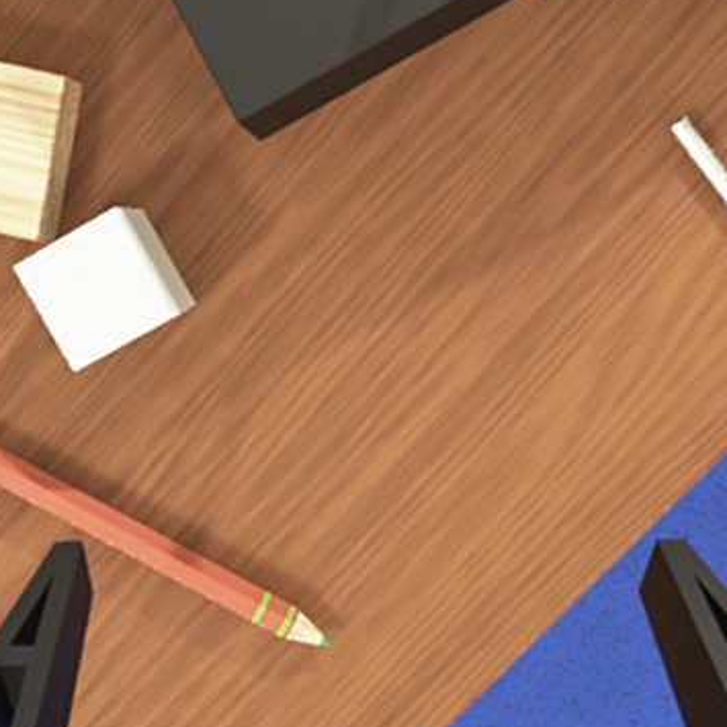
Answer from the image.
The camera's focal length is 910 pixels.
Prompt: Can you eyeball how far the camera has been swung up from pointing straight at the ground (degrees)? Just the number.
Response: 9

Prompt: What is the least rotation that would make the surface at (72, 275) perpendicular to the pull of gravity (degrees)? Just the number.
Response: 0

